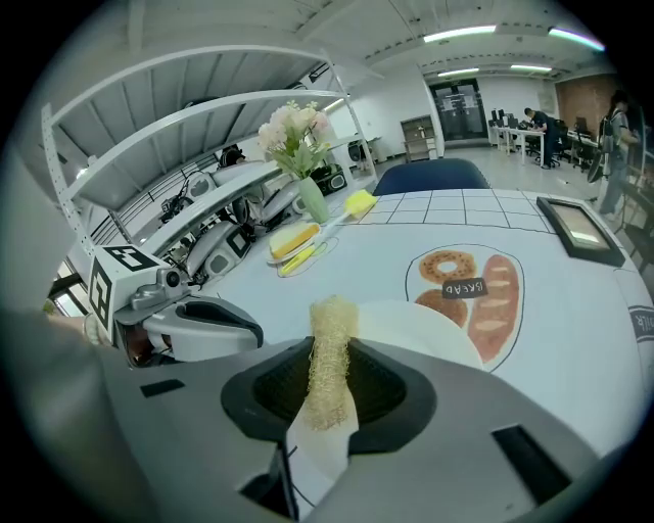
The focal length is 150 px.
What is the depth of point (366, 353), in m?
0.076
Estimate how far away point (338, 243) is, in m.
0.295
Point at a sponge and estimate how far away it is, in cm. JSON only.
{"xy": [293, 235], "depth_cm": 32.0}
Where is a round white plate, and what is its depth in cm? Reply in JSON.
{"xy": [410, 326], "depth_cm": 12.0}
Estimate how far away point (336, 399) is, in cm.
8.9
